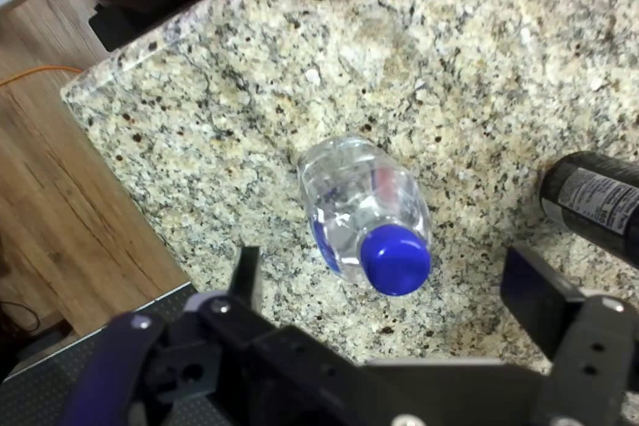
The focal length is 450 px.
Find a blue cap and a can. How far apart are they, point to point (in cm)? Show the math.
Blue cap: pixel (394, 259), depth ≈ 20.0 cm
Can: pixel (605, 208), depth ≈ 31.0 cm
Offset in the image plane ≈ 17.0 cm
Depth offset = 31.0 - 20.0 = 11.0 cm
Straight-line distance = sqrt(offset in the image plane^2 + depth offset^2) = sqrt(17.0^2 + 11.0^2) = 20.2 cm
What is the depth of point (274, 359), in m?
0.089
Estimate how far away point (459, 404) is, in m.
0.085
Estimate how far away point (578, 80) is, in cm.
36.1
